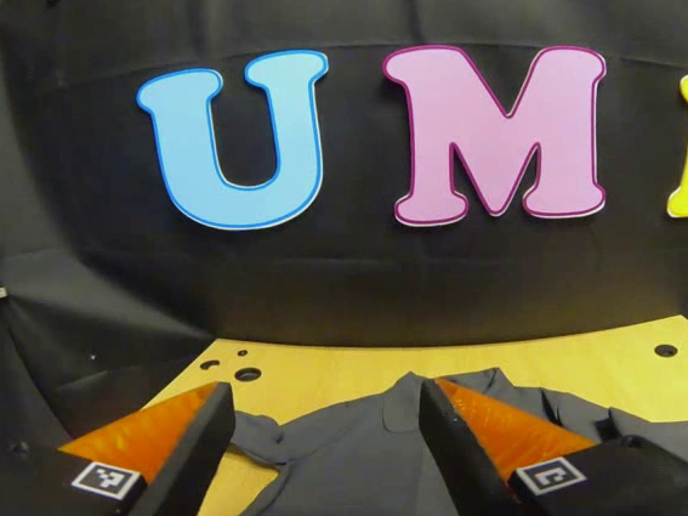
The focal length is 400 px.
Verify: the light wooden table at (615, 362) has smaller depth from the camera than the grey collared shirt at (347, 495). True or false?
False.
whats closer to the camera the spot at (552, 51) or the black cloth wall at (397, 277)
spot at (552, 51)
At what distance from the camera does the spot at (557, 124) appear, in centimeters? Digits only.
50.6
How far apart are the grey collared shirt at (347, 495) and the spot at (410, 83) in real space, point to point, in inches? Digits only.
25.2
